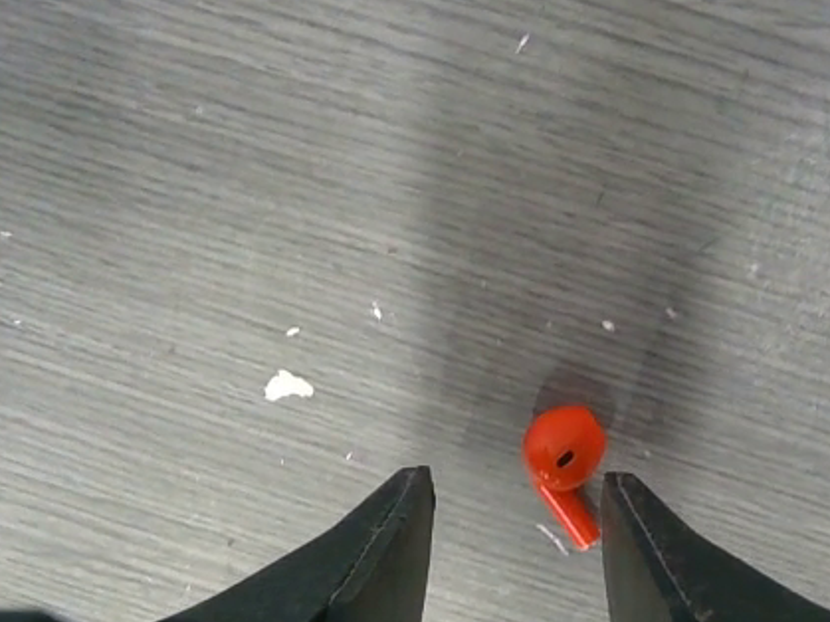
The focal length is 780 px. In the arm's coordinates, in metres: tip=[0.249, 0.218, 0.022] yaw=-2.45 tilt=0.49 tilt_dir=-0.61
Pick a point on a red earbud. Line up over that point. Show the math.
Red earbud: at (565, 440)
Spot straight below the gripper: (524, 458)
Gap right in the image ≈ 0.009 m
Gap up in the image ≈ 0.009 m
Image right, in the arm's axes = (cos(yaw), sin(yaw)) = (cos(-2.45), sin(-2.45)) = (-0.770, -0.638)
Image up, in the arm's axes = (-sin(yaw), cos(yaw)) = (0.638, -0.770)
Move = gap right · image right + gap up · image up = 0.009 · (-0.770, -0.638) + 0.009 · (0.638, -0.770) = (-0.001, -0.013) m
Goal = tip + move = (0.249, 0.218) + (-0.001, -0.013) = (0.248, 0.205) m
Distance to move = √((-0.001)² + (-0.013)²) = 0.013 m
Lined up already (within 0.02 m)? 0.013 < 0.02, so yes
